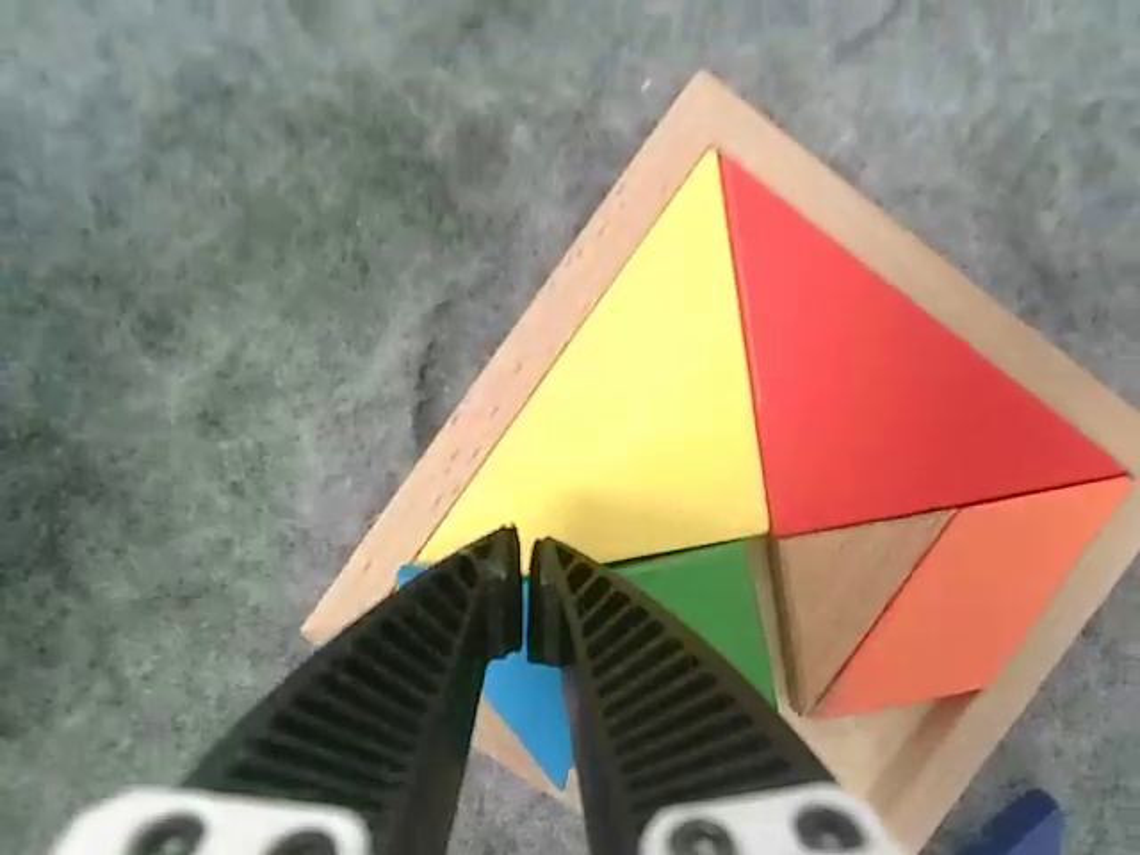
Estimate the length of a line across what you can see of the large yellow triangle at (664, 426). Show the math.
Physical span ≈ 4.5 cm
Endpoints: (563, 354), (764, 498)
Span in pixels = √((764 − 563)² + (498 − 354)²) = 247 px
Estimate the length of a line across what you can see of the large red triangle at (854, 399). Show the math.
Physical span ≈ 4.5 cm
Endpoints: (770, 508), (923, 312)
Span in pixels = √((923 − 770)² + (508 − 312)²) = 249 px
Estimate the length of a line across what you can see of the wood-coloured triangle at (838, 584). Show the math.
Physical span ≈ 2.4 cm
Endpoints: (778, 540), (879, 614)
Span in pixels = √((879 − 778)² + (614 − 540)²) = 125 px
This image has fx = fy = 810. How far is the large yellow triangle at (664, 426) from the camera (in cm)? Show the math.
Distance = focal length × physical span ÷ span in pixels = 810 × 4.5 ÷ 247 = 14.8 cm
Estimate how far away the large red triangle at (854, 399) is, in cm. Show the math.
Distance = focal length × physical span ÷ span in pixels = 810 × 4.5 ÷ 249 = 14.6 cm
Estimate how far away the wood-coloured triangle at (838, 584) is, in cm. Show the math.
Distance = focal length × physical span ÷ span in pixels = 810 × 2.4 ÷ 125 = 15.6 cm
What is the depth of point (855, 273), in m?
0.146
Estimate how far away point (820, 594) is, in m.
0.152
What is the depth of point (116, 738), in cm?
15.8
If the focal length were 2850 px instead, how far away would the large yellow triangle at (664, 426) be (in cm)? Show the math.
Distance = focal length × physical span ÷ span in pixels = 2850 × 4.5 ÷ 247 = 51.9 cm
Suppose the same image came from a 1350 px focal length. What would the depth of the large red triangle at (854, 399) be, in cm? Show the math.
Distance = focal length × physical span ÷ span in pixels = 1350 × 4.5 ÷ 249 = 24.4 cm
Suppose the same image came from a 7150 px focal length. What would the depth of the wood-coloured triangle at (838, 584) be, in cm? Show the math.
Distance = focal length × physical span ÷ span in pixels = 7150 × 2.4 ÷ 125 = 137.3 cm
